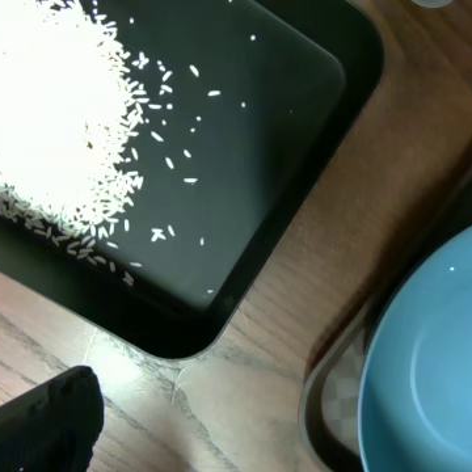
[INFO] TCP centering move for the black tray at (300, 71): 1 millimetre right; 52 millimetres up
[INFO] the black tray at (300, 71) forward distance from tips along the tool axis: 173 millimetres
